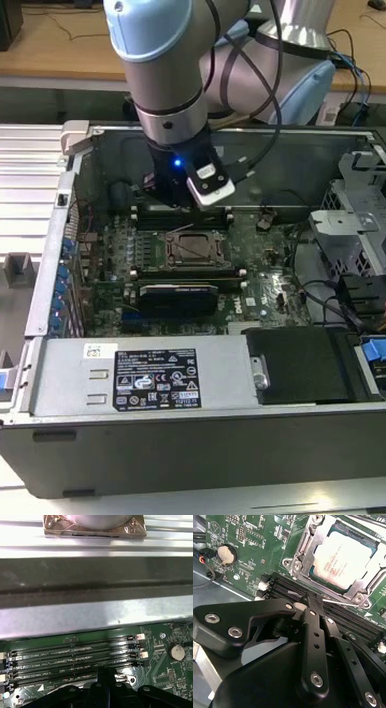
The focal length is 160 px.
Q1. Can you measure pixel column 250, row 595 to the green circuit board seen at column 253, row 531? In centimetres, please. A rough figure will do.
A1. Estimated: 8cm.

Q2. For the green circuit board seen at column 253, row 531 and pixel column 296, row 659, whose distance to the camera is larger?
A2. That's the green circuit board seen at column 253, row 531.

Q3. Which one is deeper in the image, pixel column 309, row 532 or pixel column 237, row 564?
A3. The farther one is pixel column 237, row 564.

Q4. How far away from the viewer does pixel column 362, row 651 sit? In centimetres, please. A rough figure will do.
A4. Depth: 10cm.

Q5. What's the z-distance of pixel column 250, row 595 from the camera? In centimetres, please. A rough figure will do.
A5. Depth: 21cm.

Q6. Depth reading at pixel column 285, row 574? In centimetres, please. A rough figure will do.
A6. That's 17cm.

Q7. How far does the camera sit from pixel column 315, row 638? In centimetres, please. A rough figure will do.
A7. I'd say 9cm.

